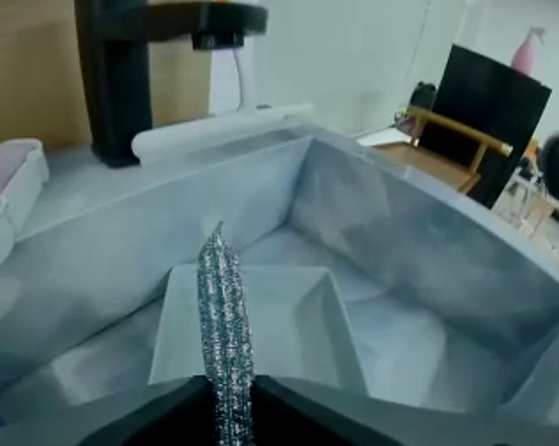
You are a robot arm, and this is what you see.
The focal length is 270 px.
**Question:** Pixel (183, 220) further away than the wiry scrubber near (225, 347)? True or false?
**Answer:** True.

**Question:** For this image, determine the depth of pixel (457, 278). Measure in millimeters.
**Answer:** 267 mm.

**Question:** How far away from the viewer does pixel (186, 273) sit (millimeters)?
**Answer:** 241 mm.

